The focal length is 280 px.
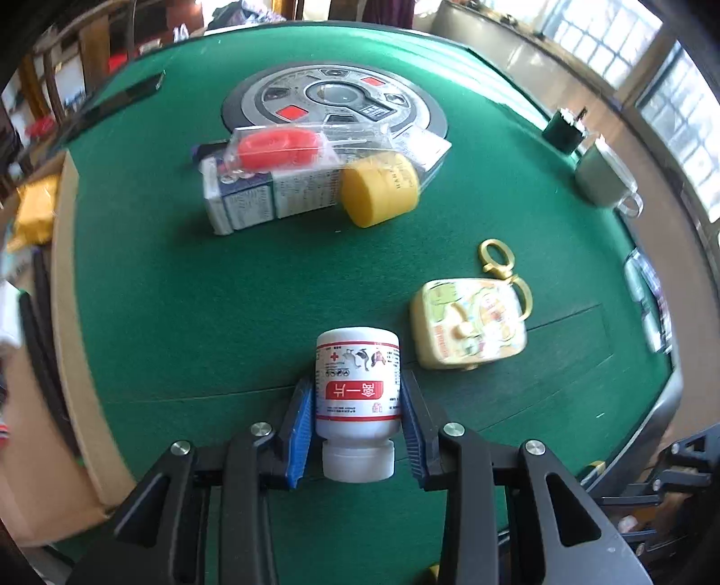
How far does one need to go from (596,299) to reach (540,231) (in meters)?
0.09

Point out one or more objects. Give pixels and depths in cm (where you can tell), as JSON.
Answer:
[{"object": "green felt table", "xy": [202, 292], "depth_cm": 13.2}, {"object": "carton", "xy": [264, 193], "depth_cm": 13.0}, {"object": "cardboard box", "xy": [67, 269]}, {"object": "red packet", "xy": [279, 146], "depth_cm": 11.8}, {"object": "mug", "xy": [600, 177]}, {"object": "white medicine bottle", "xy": [357, 354], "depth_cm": 9.7}]

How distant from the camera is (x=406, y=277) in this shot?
15.4cm

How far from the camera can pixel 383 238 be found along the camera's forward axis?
0.529ft

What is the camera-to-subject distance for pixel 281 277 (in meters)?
0.14

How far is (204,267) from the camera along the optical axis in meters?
0.14

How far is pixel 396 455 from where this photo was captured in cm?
12.0

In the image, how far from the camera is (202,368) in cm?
11.9

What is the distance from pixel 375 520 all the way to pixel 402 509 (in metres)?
0.01

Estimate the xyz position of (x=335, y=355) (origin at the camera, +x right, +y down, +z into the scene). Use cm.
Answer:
(-0.8, 1.8, 10.0)

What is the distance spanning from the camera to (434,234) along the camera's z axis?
0.17 m

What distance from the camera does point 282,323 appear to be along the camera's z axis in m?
0.13

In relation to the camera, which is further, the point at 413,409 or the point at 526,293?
the point at 526,293

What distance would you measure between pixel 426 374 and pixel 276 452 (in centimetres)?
8.9

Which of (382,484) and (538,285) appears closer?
(382,484)

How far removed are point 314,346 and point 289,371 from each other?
0.68 inches

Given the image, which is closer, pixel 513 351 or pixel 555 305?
pixel 513 351

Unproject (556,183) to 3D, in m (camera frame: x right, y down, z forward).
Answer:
(0.227, -0.140, 0.235)
